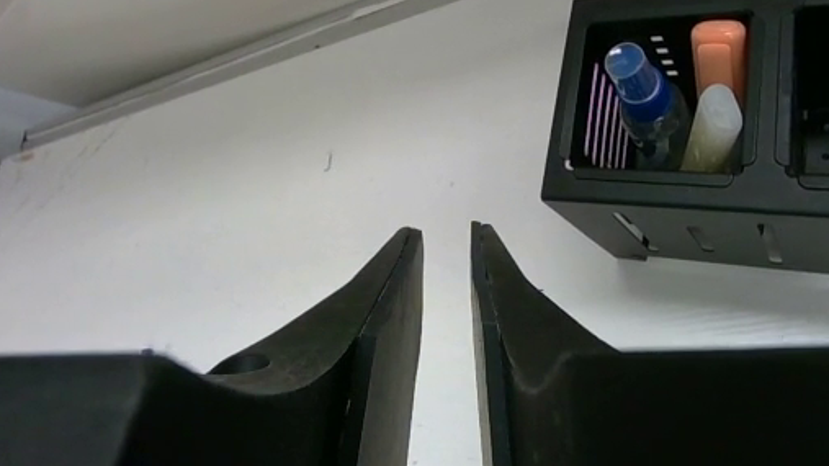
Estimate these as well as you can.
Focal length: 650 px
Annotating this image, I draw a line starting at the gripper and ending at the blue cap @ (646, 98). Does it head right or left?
right

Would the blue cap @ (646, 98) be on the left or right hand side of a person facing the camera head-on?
left

